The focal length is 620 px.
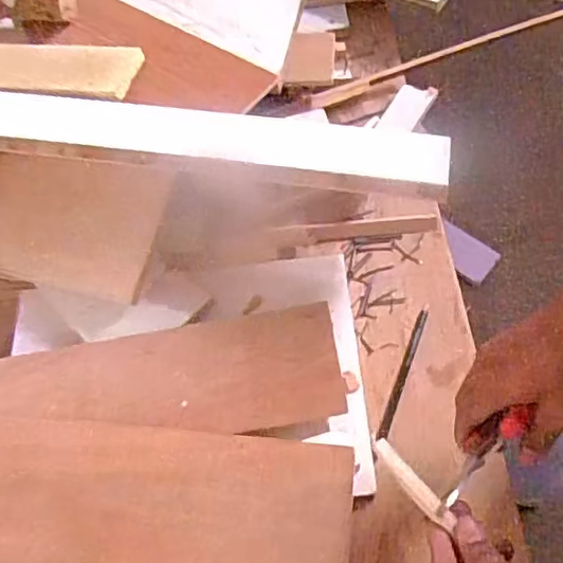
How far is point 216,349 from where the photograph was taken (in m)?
0.590

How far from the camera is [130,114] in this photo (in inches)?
25.48

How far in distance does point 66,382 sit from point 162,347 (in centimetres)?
8.8

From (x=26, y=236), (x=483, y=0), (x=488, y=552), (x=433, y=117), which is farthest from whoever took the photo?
(x=483, y=0)

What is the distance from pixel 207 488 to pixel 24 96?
17.65 inches

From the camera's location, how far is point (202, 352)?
0.589 metres

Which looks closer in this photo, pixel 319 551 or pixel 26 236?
pixel 319 551

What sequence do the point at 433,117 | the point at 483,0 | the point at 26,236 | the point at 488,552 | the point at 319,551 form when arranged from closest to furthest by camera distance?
the point at 488,552 → the point at 319,551 → the point at 26,236 → the point at 433,117 → the point at 483,0

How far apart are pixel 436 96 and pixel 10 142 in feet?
1.542

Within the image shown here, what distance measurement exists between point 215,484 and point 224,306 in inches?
7.23

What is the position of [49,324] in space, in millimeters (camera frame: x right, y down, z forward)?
(-224, 40, 630)

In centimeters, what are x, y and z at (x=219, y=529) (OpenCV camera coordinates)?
(-4.8, 19.9, 52.3)

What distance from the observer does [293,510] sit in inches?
20.79

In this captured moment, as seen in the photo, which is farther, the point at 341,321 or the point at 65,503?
the point at 341,321

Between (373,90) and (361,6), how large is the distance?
187 millimetres

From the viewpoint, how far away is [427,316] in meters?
0.637

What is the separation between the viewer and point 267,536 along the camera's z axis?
52.0 cm

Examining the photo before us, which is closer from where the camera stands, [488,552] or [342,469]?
[488,552]

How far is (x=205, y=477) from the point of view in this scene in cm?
54.3

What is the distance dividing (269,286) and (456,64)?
14.12 inches

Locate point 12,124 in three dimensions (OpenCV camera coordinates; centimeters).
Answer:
(-26.6, -15.7, 63.2)

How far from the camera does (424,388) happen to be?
60.0cm

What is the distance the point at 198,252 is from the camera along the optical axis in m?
0.667
